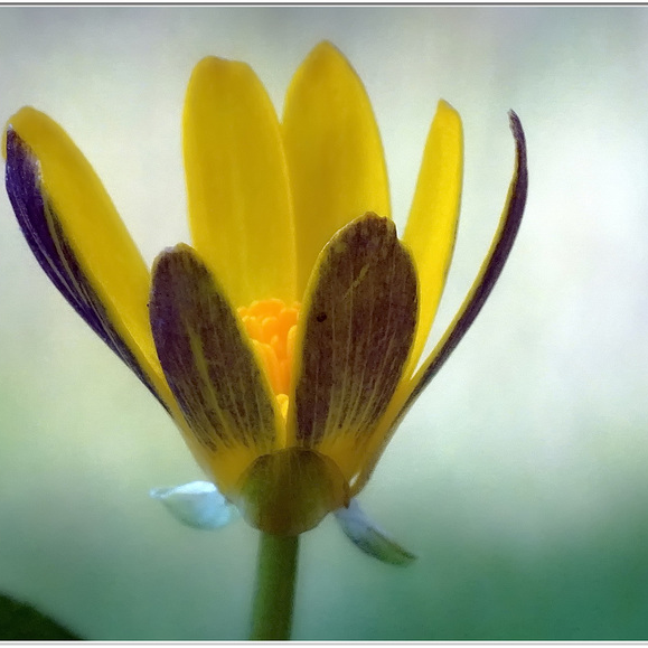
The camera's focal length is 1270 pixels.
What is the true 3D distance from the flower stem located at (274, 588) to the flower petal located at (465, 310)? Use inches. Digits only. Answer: 0.6
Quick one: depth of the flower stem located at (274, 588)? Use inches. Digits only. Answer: 2.2
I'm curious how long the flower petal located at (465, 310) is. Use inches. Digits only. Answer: 0.7
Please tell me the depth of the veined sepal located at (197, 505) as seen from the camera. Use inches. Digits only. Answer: 2.3
